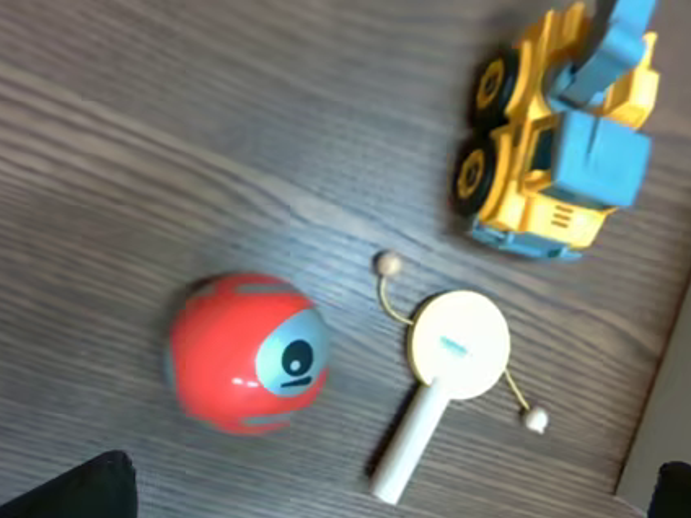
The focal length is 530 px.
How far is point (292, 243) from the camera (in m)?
0.232
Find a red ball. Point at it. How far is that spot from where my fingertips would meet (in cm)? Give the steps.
Where the fingertips would meet: pixel (392, 478), depth ~ 9.5 cm
Red ball: pixel (248, 333), depth ~ 17.3 cm
Ahead = object depth - fingertip depth = 17.3 - 9.5 = 7.8 cm
Right of the fingertips ~ -4.8 cm
Down from the fingertips ~ -2.0 cm
Total distance = sqrt(ahead**2 + right**2 + down**2) = sqrt(7.8**2 + (-4.8)**2 + (-2.0)**2) = 9.4 cm
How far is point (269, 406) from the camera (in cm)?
17.8
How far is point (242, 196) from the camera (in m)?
0.225
